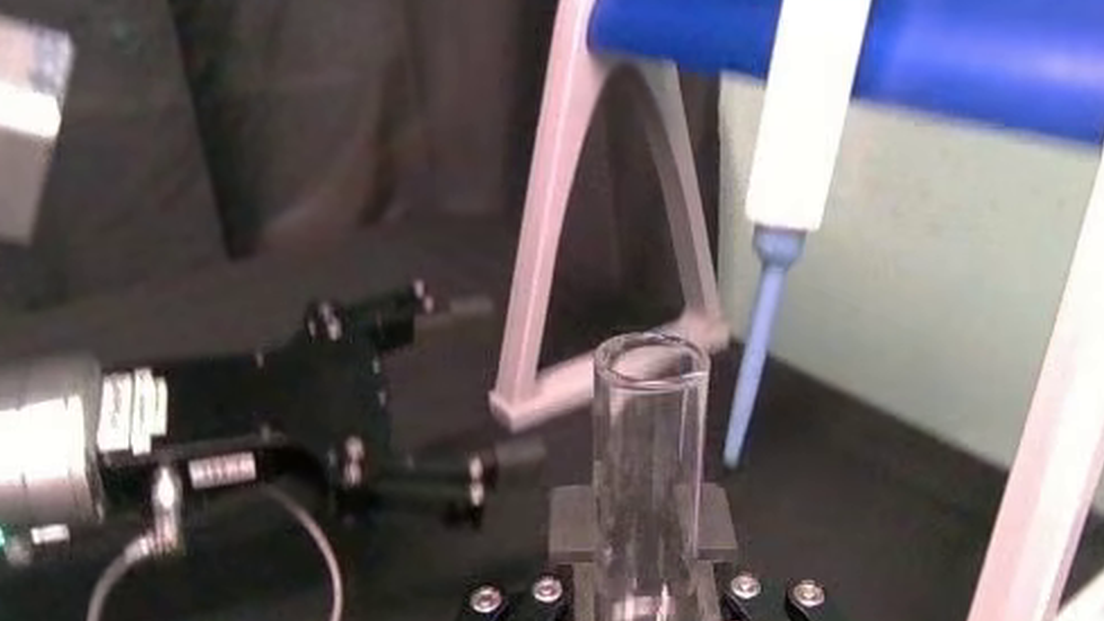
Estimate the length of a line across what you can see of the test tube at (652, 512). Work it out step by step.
Real span ≈ 1.6 cm
Edges: (597, 512), (698, 512)
Span in pixels = 698 - 597 = 101 px
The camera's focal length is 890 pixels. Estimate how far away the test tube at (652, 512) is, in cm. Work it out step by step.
Distance from the camera = focal length × real span / span in pixels = 890 × 1.6 / 101 = 14.1 cm
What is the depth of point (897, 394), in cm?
88.9
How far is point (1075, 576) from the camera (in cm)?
38.6
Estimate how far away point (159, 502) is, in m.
0.289
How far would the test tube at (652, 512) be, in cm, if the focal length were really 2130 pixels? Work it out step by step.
Distance from the camera = focal length × real span / span in pixels = 2130 × 1.6 / 101 = 33.7 cm
